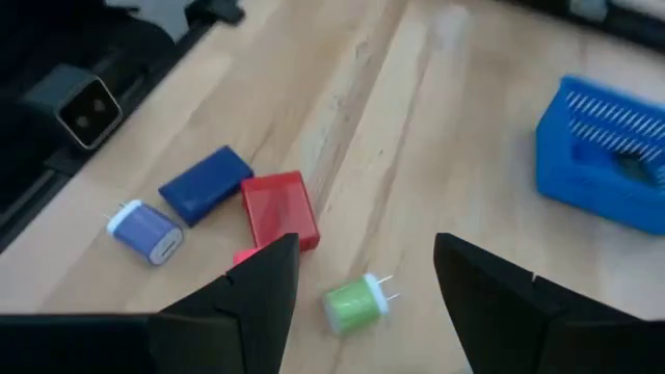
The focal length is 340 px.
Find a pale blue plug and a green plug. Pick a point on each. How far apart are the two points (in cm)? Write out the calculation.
Pale blue plug: pixel (148, 231), depth ≈ 20.8 cm
Green plug: pixel (356, 301), depth ≈ 20.5 cm
Offset in the image plane ≈ 13.7 cm
Depth offset = 20.8 - 20.5 = 0.3 cm
Straight-line distance = sqrt(offset in the image plane^2 + depth offset^2) = sqrt(13.7^2 + 0.3^2) = 13.7 cm
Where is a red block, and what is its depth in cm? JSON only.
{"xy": [277, 211], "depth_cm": 22.9}
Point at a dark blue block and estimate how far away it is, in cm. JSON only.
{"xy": [206, 186], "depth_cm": 24.1}
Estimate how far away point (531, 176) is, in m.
0.319
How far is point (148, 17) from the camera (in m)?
0.341
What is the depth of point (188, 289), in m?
0.223
